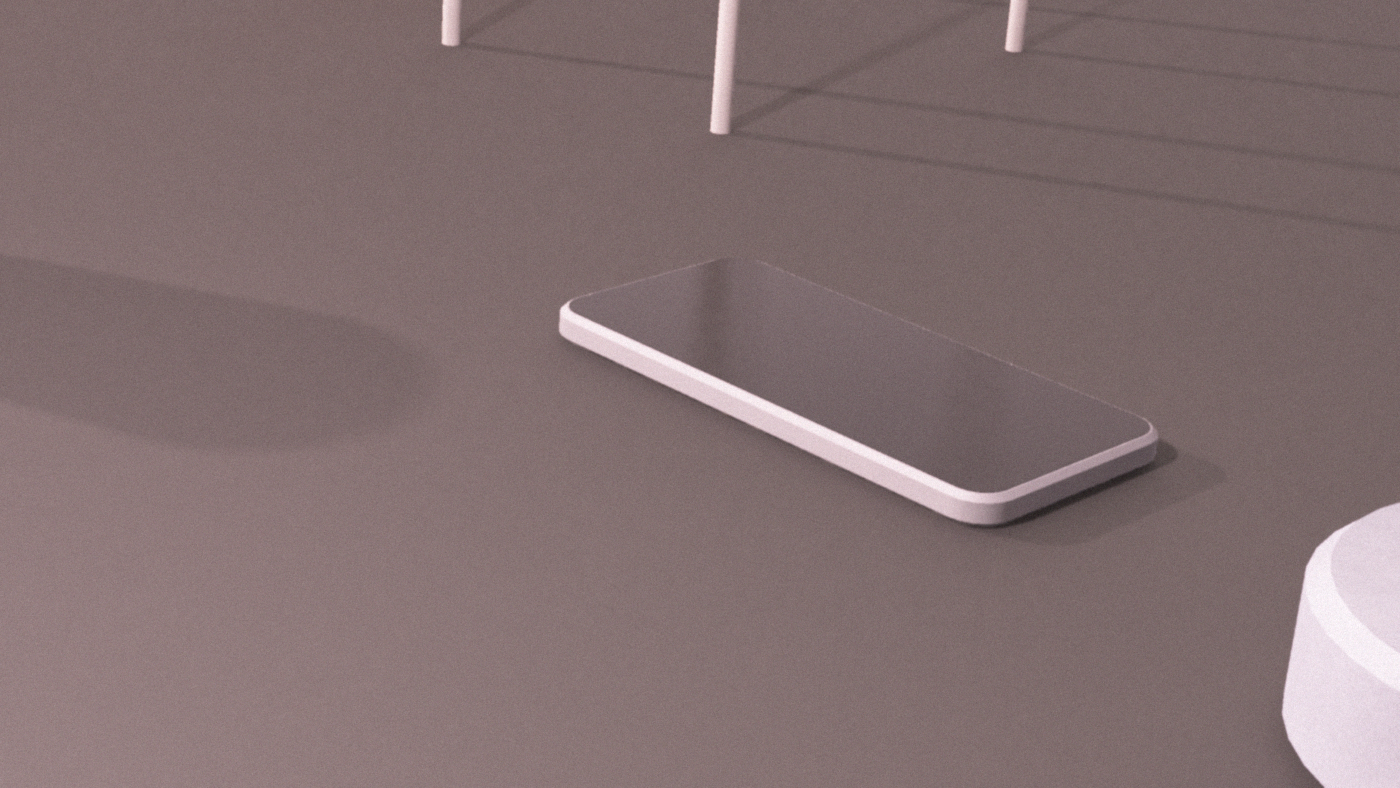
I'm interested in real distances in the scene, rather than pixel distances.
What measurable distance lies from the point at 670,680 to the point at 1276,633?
0.129 meters

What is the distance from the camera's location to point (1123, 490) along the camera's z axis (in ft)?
1.938

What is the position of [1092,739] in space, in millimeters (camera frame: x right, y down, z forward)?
(74, 65, 486)

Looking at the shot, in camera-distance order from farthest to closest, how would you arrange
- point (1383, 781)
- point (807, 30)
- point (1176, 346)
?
point (807, 30)
point (1176, 346)
point (1383, 781)

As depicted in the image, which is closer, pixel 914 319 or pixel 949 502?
pixel 949 502

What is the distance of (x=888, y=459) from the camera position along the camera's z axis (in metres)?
0.579

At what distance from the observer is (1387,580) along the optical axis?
0.477m

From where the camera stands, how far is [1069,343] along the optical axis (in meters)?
0.673

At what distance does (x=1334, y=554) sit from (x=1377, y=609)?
0.072ft

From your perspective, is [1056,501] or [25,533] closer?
[25,533]

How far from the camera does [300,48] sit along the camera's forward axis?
87.7cm

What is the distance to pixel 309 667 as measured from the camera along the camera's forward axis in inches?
19.34

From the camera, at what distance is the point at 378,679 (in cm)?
48.9

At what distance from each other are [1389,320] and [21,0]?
0.487m

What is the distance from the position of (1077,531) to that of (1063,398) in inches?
2.22

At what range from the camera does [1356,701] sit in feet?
1.498

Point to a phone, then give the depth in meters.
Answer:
[862, 389], 0.614 meters

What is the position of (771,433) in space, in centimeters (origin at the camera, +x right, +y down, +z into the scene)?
(1.7, 0.9, 60.3)
